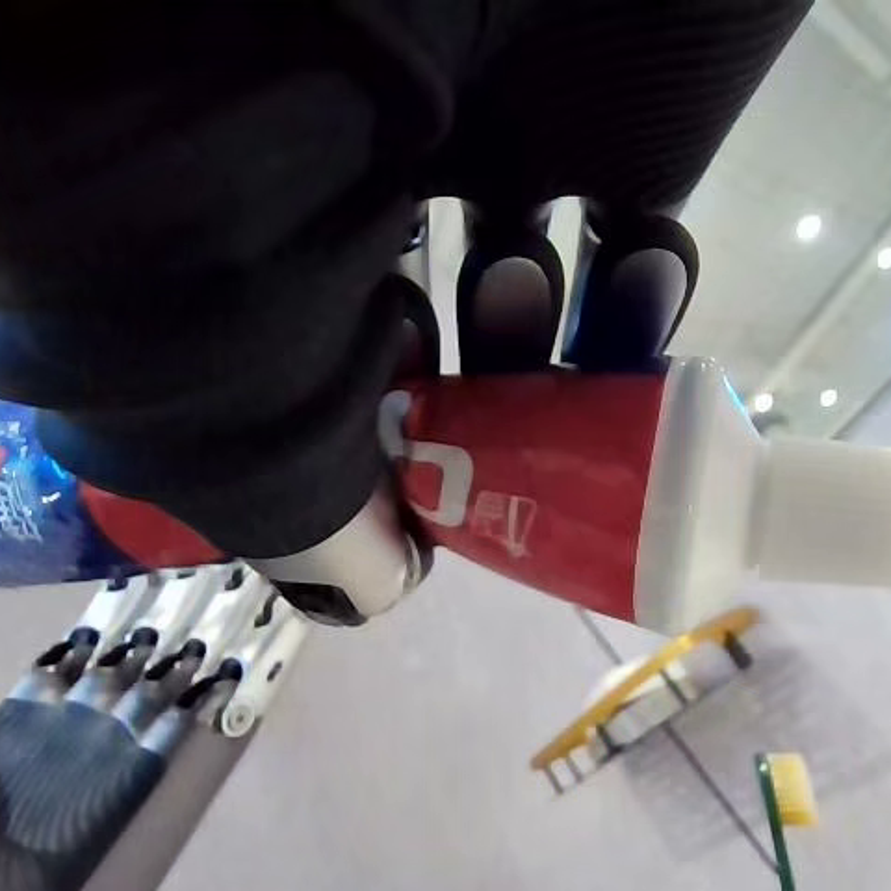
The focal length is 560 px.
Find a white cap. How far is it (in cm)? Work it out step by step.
Location: (845, 515)
Endpoints: (853, 583), (865, 448)
Size in pixels = √((865 − 853)² + (583 − 448)²) = 136 px
Physical size ≈ 2.0 cm
Distance from the camera = focal length × physical size ÷ size in pixels = 560 × 2.0 ÷ 136 = 8.2 cm
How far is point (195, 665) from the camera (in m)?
0.208
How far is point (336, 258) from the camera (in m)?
0.055
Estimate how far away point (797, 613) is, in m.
0.522
